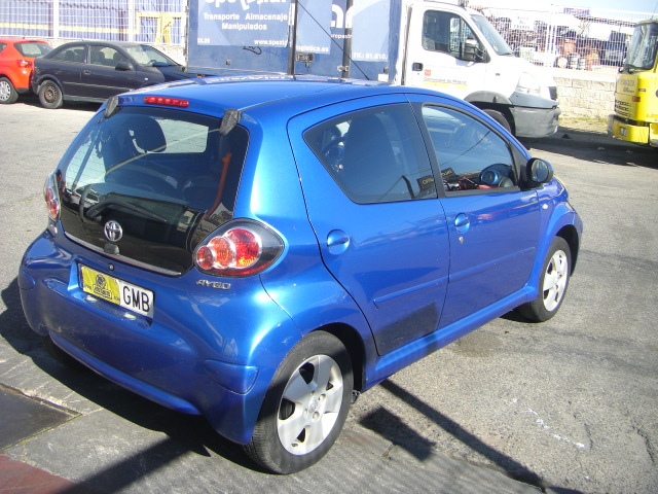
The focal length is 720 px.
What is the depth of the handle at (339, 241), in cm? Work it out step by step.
Opposite edges: (338, 229), (338, 255)
Actual size ≈ 9.6 cm
Apparent size = 255 - 229 = 26 px
Depth = focal length × actual size / apparent size = 720 × 9.6 / 26 = 265.8 cm
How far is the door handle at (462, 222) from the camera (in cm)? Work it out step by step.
Opposite edges: (462, 213), (462, 233)
Actual size ≈ 9.6 cm
Apparent size = 233 - 213 = 20 px
Depth = focal length × actual size / apparent size = 720 × 9.6 / 20 = 345.6 cm
